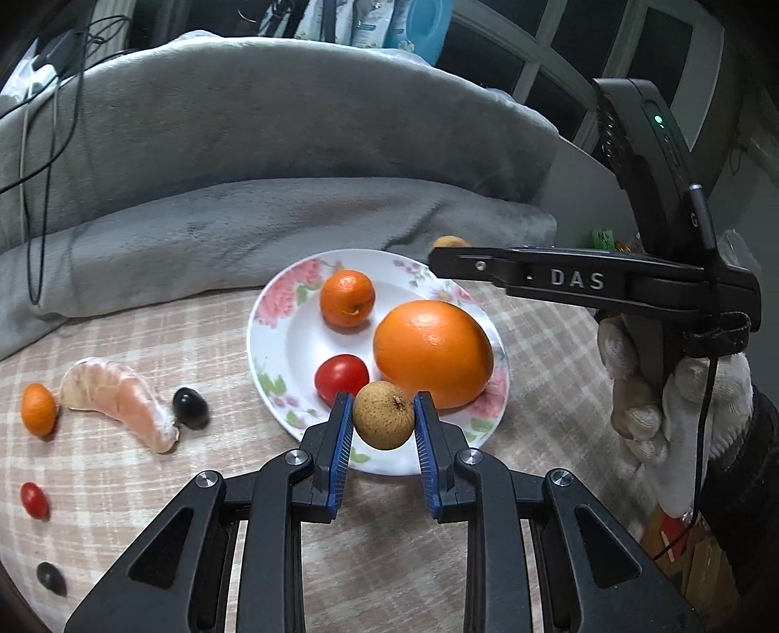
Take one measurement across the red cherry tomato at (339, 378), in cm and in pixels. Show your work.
Physical size ≈ 3.3 cm
Edges: (316, 389), (365, 366)
Apparent size = √((365 - 316)² + (389 - 366)²) = 54 px
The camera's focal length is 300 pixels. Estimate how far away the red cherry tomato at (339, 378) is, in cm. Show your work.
Distance = focal length × physical size / apparent size = 300 × 3.3 / 54 = 18.3 cm
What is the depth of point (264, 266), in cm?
22.5
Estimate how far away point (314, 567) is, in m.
0.118
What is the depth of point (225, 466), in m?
0.142
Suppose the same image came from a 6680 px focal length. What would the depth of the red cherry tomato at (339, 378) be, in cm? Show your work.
Distance = focal length × physical size / apparent size = 6680 × 3.3 / 54 = 408.2 cm
